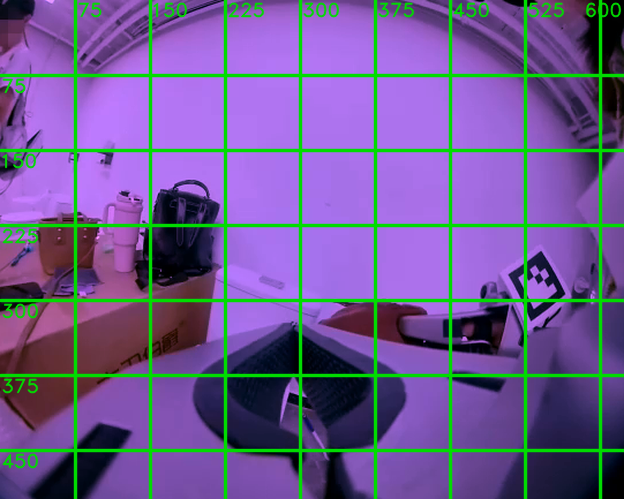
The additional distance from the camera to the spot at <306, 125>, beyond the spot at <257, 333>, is 0.569 m.
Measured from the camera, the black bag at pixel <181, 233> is 0.493 m away.
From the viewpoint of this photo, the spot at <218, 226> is 0.730 m away.
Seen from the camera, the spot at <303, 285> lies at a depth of 0.722 m.
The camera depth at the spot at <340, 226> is 0.692 m.
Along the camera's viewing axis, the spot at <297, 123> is 0.664 m out.
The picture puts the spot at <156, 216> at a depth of 0.453 m.
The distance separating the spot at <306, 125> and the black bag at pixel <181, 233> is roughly 0.673 m.
